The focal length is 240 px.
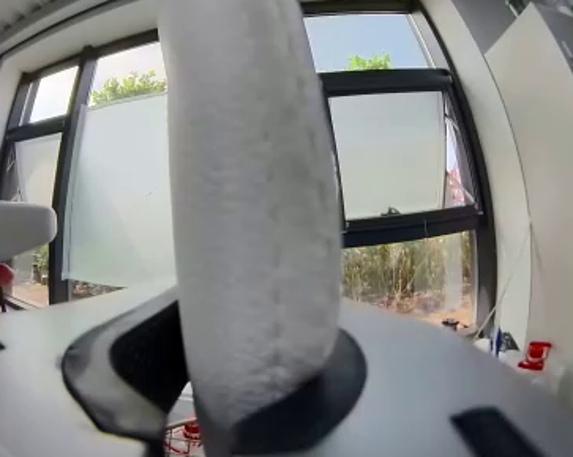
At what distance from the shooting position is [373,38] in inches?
47.81

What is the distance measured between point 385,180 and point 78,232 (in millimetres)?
1839

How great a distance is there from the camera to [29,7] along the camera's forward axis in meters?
0.582

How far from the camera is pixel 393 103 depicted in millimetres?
1219

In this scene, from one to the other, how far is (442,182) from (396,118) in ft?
1.402

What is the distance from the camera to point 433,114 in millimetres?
1237

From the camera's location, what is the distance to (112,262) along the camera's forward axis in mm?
1179

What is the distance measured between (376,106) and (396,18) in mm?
770

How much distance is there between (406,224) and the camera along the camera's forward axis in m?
1.161

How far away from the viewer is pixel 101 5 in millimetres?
788

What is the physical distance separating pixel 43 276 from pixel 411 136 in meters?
2.525

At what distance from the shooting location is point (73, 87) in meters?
1.041

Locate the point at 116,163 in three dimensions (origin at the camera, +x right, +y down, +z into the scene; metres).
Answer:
(-1.018, -0.354, 1.154)

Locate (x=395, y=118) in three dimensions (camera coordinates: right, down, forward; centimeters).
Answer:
(62.9, -56.3, 122.6)

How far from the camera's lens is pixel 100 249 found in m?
1.173

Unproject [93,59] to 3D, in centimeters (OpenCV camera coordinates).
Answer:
(-142.5, -123.7, 109.6)

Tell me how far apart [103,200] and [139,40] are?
1.200m

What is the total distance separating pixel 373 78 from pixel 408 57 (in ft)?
1.253
